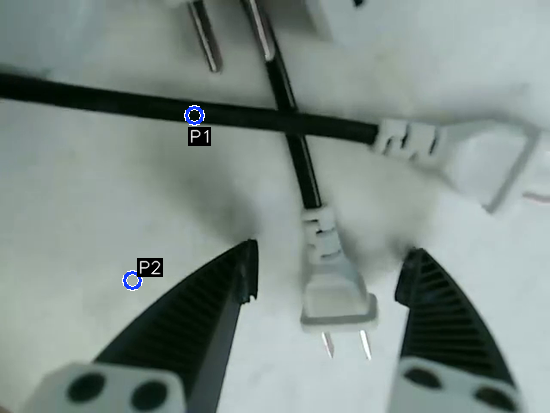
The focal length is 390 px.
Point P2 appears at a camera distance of 131 mm.
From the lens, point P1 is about 102 mm away.
